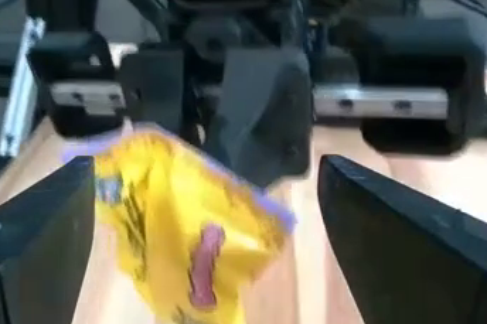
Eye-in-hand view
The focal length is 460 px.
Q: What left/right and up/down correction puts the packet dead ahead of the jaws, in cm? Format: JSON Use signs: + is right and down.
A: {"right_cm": -0.8, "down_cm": 1.9}
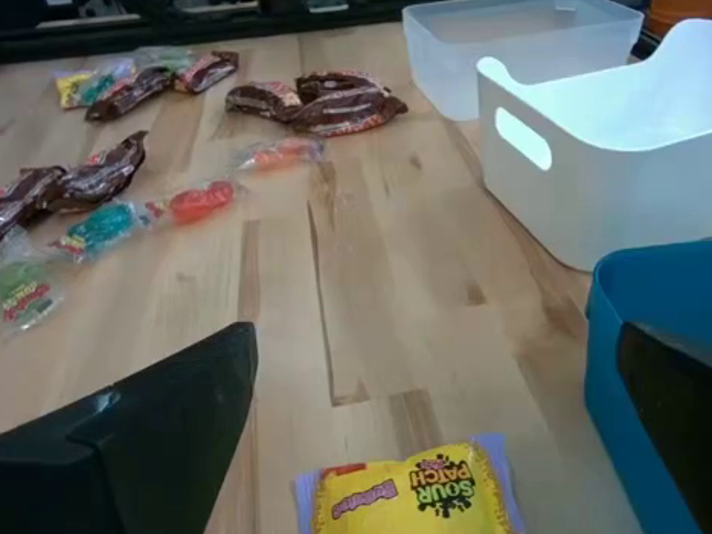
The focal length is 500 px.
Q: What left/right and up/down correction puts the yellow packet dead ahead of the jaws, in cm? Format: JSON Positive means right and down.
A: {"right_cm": -0.9, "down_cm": 8.2}
